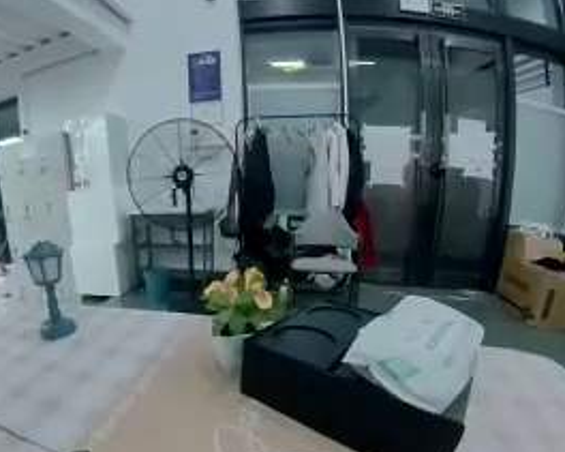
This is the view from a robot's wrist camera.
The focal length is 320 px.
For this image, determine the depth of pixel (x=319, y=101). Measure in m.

3.363 m

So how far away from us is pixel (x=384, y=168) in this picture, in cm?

344.3 cm

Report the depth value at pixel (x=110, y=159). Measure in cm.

272.3 cm

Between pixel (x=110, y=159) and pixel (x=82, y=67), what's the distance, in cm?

119.3 cm

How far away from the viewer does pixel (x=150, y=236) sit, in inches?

123.0 in

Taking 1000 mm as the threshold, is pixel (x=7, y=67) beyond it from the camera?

Yep

